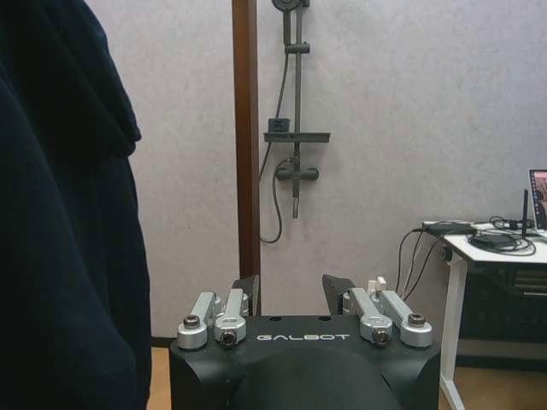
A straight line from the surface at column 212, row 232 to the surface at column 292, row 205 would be 0.42 m long.
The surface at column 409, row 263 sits 1.59 m from the camera.
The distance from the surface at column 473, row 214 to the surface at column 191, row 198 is 1.31 m.
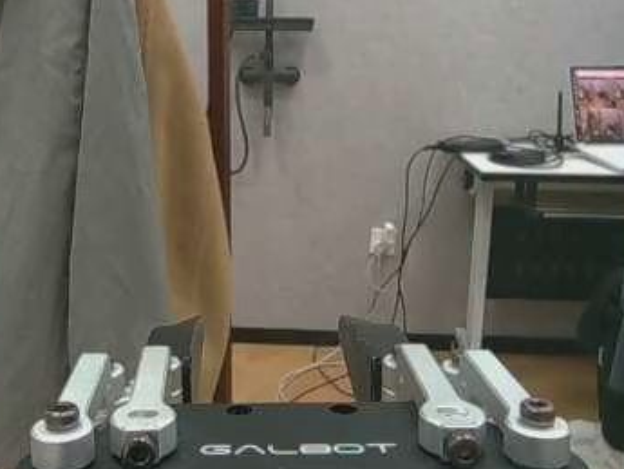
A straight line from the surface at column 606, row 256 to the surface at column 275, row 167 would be 1.06 m long.
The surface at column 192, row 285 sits 0.85 m from the camera.
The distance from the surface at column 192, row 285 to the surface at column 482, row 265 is 1.53 m.
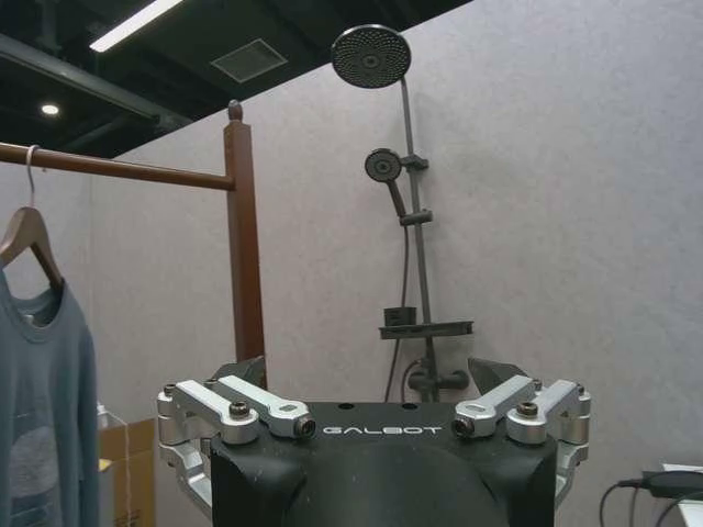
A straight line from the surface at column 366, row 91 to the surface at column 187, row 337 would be 1.35 m long.
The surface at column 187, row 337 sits 2.02 m from the camera.
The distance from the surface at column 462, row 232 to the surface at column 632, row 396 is 0.65 m.
